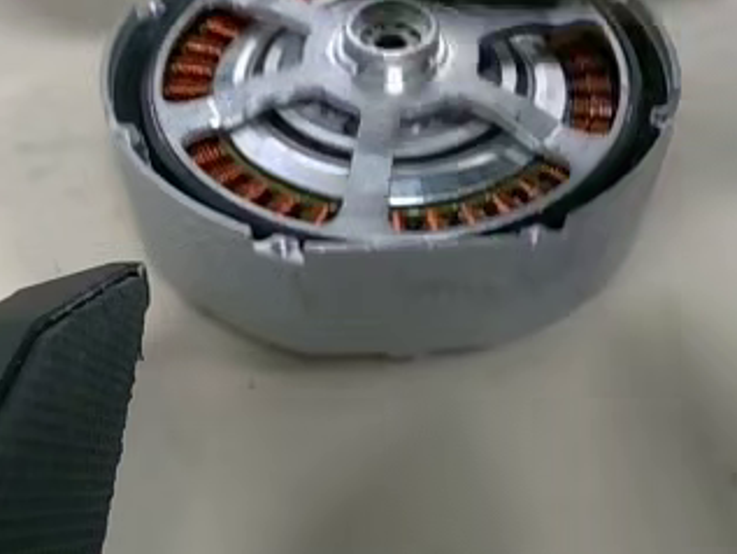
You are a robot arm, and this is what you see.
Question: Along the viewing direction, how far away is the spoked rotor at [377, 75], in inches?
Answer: around 6 in

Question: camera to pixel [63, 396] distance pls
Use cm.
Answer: around 8 cm

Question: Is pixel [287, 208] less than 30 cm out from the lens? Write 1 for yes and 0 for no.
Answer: 1

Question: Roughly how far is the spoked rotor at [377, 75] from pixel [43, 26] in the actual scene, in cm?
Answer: around 9 cm

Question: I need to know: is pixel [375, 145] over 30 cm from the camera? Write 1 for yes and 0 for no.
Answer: 0

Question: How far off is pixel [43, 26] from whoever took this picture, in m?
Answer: around 0.19 m

